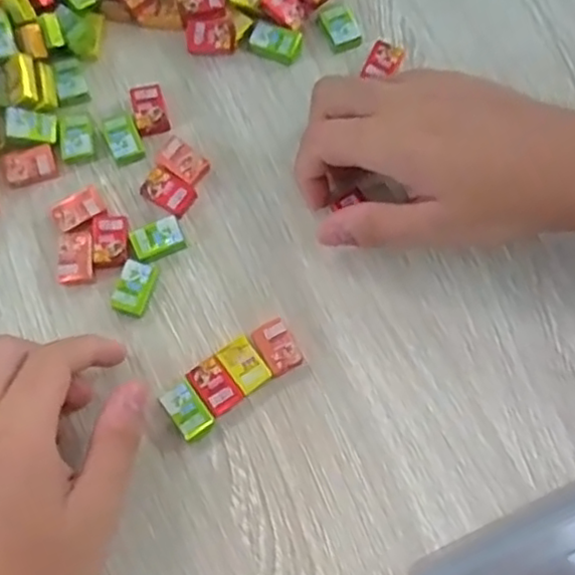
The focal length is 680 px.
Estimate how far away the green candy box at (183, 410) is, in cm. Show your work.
Edge pixels: (172, 387), (204, 433)
Real size ≈ 2.7 cm
Size in pixels = √((204 − 172)² + (433 − 387)²) = 56 px
Depth = focal length × real size ÷ size in pixels = 680 × 2.7 ÷ 56 = 32.8 cm
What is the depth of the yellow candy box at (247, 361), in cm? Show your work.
Edge pixels: (228, 342), (260, 386)
Real size ≈ 2.7 cm
Size in pixels = √((260 − 228)² + (386 − 342)²) = 54 px
Depth = focal length × real size ÷ size in pixels = 680 × 2.7 ÷ 54 = 34.0 cm
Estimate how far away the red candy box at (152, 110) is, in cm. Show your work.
Edge pixels: (144, 85), (155, 135)
Real size ≈ 2.8 cm
Size in pixels = √((155 − 144)² + (135 − 85)²) = 51 px
Depth = focal length × real size ÷ size in pixels = 680 × 2.8 ÷ 51 = 37.3 cm
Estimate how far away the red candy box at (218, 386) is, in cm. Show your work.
Edge pixels: (199, 363), (232, 408)
Real size ≈ 2.7 cm
Size in pixels = √((232 − 199)² + (408 − 363)²) = 56 px
Depth = focal length × real size ÷ size in pixels = 680 × 2.7 ÷ 56 = 32.8 cm
